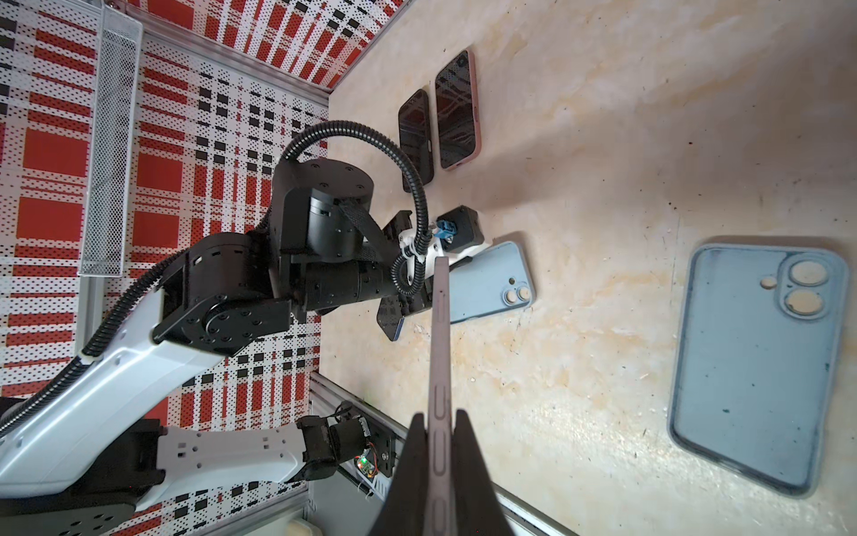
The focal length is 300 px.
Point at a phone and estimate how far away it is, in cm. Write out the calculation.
Pixel: (459, 138)
Opposite edges: (453, 58), (461, 164)
Apparent size = √((461 - 453)² + (164 - 58)²) = 106 px
Real size ≈ 15.2 cm
Depth = focal length × real size / apparent size = 300 × 15.2 / 106 = 43.0 cm
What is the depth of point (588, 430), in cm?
28.8
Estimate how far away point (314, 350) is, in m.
0.84
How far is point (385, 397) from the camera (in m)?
0.55
